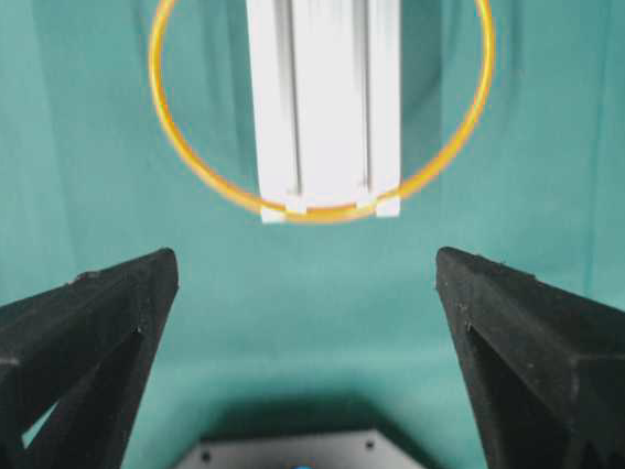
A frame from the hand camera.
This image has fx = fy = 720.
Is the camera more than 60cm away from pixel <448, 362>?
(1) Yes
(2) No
(2)
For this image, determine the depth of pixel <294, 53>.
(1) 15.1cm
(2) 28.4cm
(2)
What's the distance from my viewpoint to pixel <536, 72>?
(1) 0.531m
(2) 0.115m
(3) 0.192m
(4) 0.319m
(4)
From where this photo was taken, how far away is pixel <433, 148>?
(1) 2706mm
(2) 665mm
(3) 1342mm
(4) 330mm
(4)
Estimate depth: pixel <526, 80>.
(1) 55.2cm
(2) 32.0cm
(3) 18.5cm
(2)
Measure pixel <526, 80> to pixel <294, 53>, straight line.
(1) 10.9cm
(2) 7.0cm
(1)
